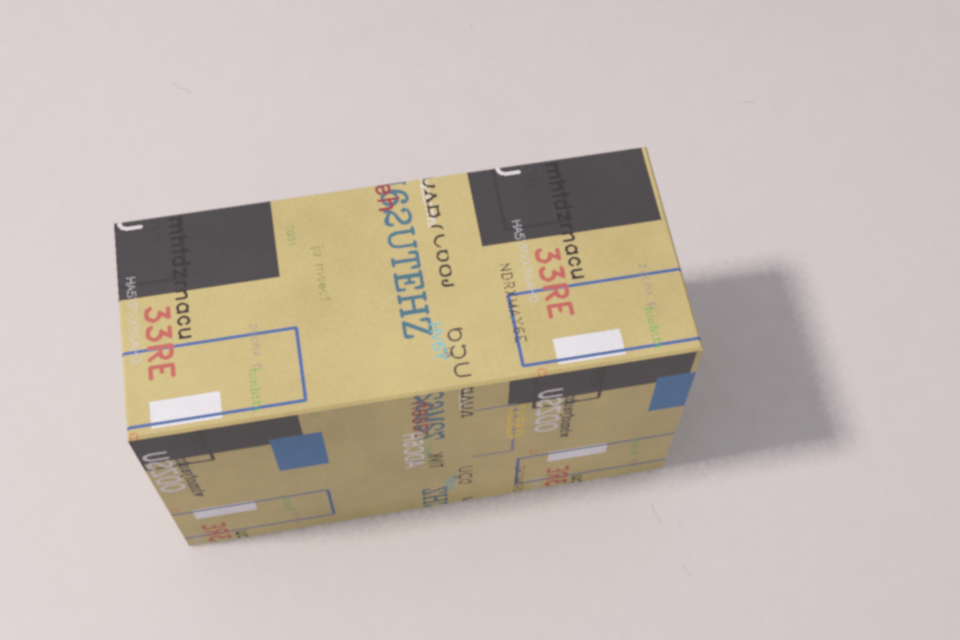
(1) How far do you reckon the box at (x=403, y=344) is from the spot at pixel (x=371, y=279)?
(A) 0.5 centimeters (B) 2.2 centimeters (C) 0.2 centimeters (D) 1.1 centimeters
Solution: (B) 2.2 centimeters
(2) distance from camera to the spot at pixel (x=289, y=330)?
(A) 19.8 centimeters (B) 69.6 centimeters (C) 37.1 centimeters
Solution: (C) 37.1 centimeters
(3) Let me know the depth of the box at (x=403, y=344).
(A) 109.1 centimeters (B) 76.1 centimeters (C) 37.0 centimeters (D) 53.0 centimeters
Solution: (C) 37.0 centimeters
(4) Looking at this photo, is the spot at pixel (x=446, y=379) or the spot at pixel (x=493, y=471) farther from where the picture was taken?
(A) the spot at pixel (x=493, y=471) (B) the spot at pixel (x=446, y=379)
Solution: (A) the spot at pixel (x=493, y=471)
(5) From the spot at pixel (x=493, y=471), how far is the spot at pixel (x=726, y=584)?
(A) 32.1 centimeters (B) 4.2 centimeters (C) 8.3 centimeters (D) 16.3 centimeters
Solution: (C) 8.3 centimeters
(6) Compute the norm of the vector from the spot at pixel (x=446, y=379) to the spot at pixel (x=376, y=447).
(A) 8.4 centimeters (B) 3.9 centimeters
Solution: (B) 3.9 centimeters
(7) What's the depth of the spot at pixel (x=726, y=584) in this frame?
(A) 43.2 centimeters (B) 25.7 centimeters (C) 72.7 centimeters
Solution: (A) 43.2 centimeters
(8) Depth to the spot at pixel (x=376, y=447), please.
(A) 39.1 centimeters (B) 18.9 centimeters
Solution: (A) 39.1 centimeters
